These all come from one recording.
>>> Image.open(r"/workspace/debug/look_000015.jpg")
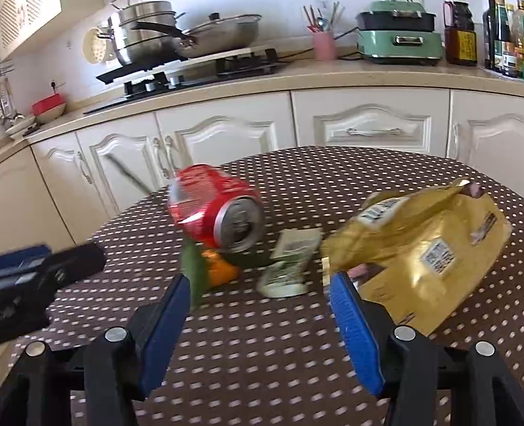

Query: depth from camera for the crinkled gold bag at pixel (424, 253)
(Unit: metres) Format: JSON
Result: {"estimate_m": 0.166}
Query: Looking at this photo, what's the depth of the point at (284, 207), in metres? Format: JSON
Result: {"estimate_m": 0.306}
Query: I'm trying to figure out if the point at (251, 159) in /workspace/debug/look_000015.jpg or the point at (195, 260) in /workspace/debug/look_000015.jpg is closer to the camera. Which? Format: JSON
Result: {"estimate": "point at (195, 260) in /workspace/debug/look_000015.jpg"}
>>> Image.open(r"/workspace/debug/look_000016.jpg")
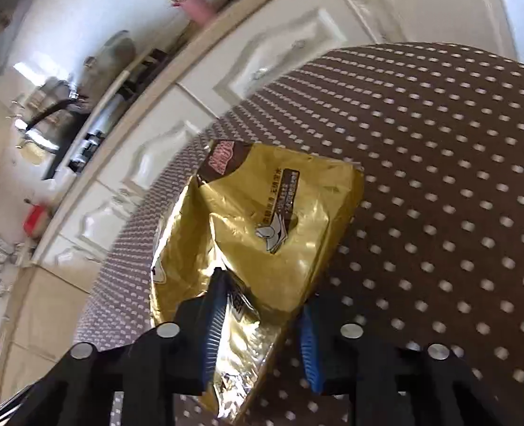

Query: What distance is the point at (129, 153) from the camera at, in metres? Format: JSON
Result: {"estimate_m": 0.697}
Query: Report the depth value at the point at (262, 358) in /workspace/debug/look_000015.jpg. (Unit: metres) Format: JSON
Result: {"estimate_m": 0.164}
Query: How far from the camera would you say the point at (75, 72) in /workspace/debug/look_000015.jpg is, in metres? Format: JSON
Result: {"estimate_m": 1.341}
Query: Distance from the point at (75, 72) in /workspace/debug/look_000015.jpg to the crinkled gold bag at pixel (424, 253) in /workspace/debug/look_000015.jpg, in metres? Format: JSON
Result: {"estimate_m": 1.902}
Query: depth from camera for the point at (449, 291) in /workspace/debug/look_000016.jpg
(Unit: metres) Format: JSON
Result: {"estimate_m": 0.098}
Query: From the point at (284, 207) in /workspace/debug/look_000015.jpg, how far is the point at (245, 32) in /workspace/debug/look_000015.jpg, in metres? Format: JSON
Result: {"estimate_m": 0.766}
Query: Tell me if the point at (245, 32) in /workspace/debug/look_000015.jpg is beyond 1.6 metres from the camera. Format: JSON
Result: {"estimate": false}
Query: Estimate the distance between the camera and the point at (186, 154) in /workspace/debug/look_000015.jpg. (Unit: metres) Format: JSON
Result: {"estimate_m": 0.825}
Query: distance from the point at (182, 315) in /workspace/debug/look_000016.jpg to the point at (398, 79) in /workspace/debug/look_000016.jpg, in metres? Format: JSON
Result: {"estimate_m": 0.212}
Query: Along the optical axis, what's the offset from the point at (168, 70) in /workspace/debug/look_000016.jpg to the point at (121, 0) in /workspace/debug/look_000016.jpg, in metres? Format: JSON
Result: {"estimate_m": 0.238}
